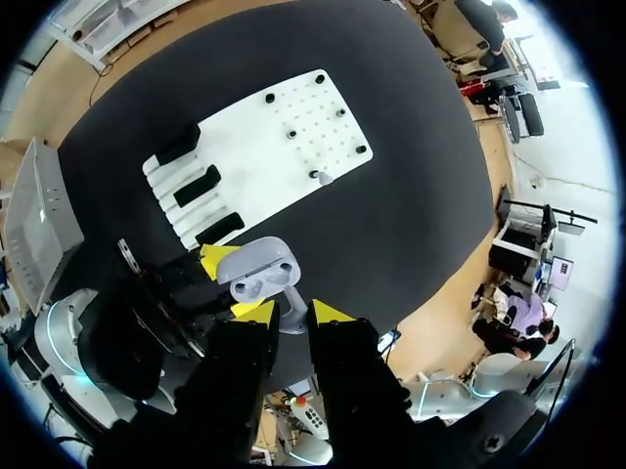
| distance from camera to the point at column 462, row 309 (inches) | 60.7 |
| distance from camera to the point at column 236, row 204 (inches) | 10.0 |
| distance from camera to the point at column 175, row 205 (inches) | 9.2 |
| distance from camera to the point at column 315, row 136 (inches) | 10.2 |
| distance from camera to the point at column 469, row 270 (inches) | 56.9 |
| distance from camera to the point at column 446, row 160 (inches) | 12.8 |
